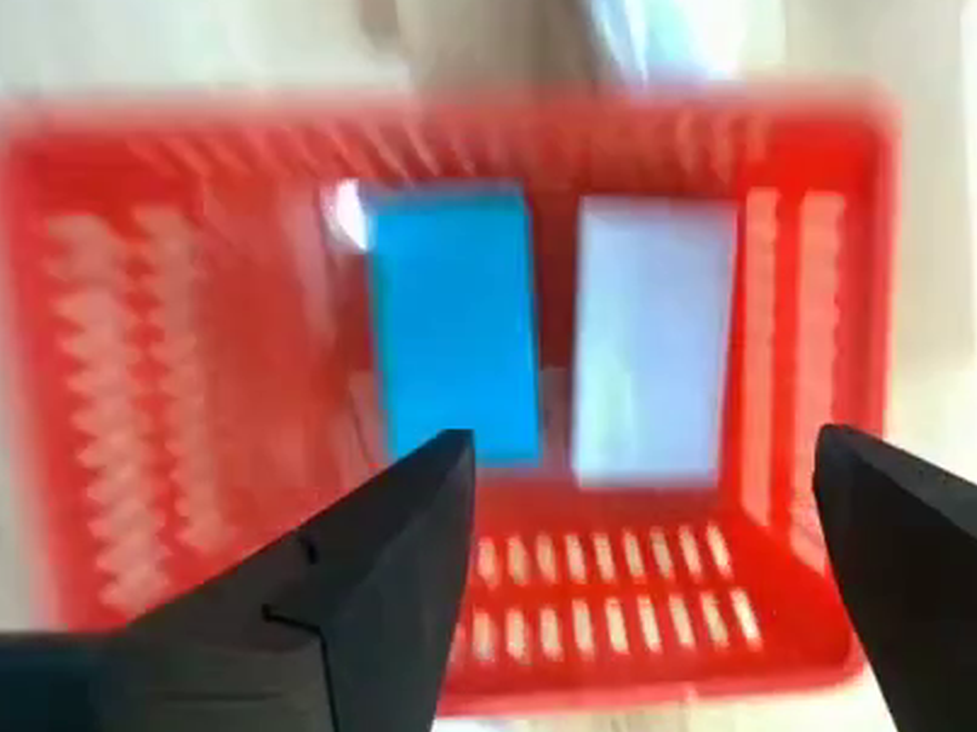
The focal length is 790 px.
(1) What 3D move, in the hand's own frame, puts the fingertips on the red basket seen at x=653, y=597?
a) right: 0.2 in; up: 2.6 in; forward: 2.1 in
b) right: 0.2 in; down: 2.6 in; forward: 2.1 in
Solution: b) right: 0.2 in; down: 2.6 in; forward: 2.1 in
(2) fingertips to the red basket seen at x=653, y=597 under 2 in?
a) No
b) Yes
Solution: a) No
